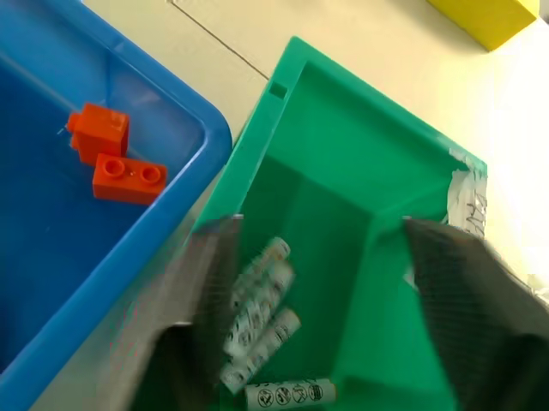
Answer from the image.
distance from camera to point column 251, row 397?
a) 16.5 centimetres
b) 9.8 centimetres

a

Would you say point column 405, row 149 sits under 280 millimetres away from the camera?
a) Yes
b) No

a

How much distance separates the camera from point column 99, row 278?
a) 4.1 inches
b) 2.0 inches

a

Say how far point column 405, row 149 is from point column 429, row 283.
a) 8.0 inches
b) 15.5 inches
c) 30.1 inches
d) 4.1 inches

d

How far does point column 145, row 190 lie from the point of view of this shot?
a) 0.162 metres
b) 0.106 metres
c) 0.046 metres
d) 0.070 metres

a

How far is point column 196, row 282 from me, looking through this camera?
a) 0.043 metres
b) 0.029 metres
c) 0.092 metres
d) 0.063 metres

d

